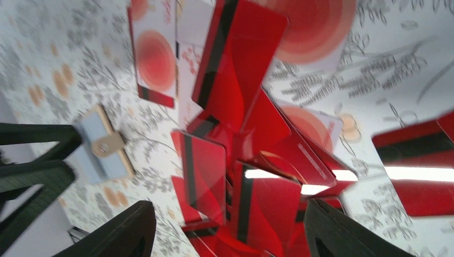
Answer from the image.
Query: For the red card at pixel [202, 152], what's the left/right correction for the gripper in cm? Round it. Don't use digits.
Result: three centimetres left
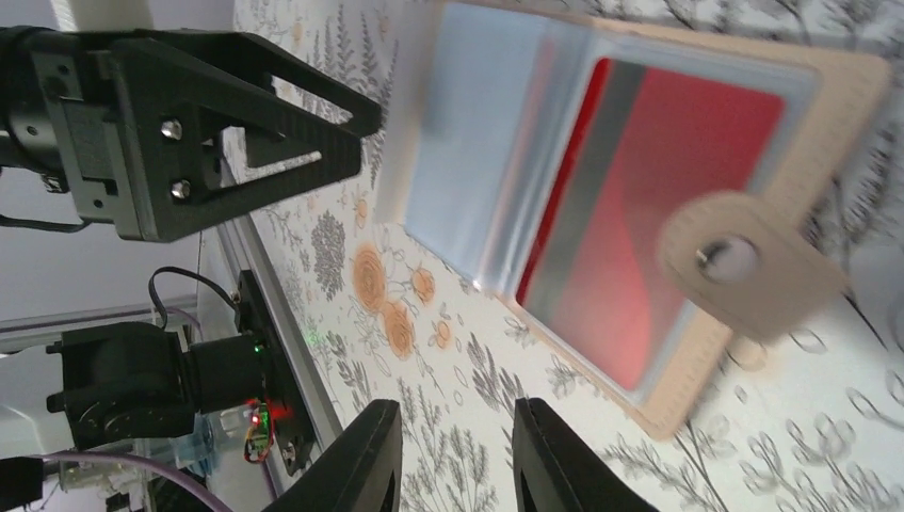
Query: For the red credit card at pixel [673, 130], what's the left/right correction for the gripper in cm? Round it. Don't use digits.
Result: five centimetres right
